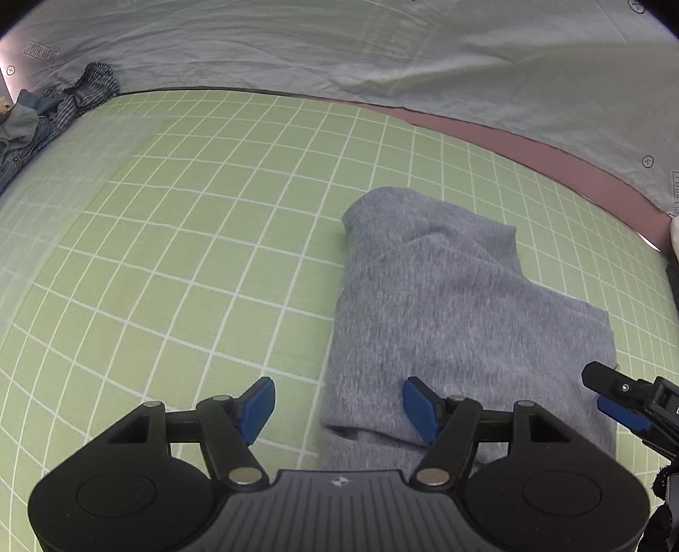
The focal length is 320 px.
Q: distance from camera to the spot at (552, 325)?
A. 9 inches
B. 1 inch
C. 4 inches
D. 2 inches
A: A
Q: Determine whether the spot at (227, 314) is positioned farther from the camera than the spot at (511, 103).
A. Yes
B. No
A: B
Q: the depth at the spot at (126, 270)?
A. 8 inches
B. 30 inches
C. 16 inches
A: A
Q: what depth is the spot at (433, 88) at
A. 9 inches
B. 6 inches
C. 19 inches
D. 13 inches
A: D
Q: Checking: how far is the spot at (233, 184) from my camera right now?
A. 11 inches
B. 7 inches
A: A
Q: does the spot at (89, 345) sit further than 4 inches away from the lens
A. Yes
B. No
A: A
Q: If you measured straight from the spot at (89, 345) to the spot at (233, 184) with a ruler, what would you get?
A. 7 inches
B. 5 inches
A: A
